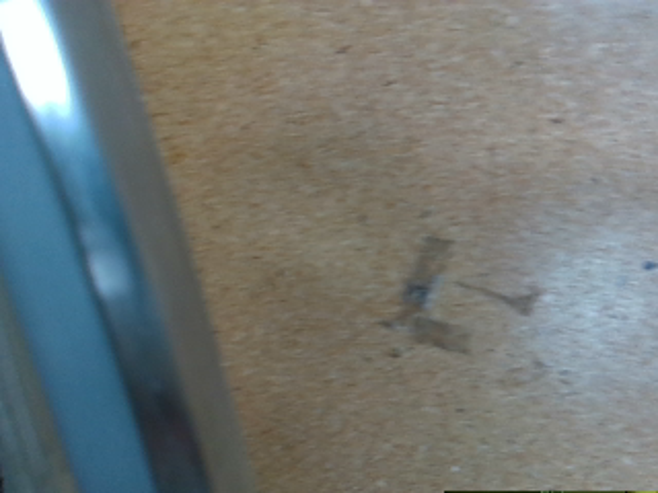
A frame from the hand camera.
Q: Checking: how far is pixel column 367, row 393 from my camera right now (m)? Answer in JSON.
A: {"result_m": 0.264}
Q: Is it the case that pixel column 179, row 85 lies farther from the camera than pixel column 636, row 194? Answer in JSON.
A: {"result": true}
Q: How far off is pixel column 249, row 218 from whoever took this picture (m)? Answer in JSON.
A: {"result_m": 0.260}
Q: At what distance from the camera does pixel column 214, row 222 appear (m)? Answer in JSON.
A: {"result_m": 0.266}
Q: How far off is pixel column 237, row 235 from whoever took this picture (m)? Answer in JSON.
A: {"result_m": 0.264}
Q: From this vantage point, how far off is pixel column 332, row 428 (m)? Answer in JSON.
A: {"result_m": 0.274}
